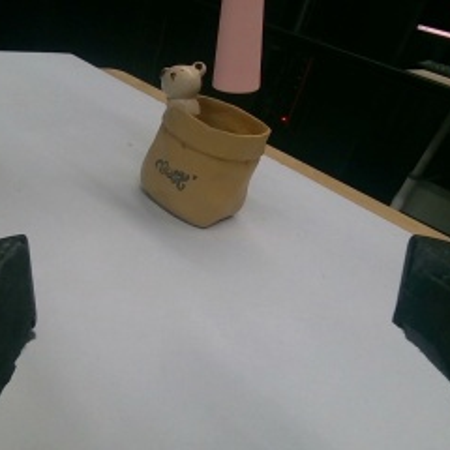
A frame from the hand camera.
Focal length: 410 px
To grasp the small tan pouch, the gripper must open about 2.9 in.
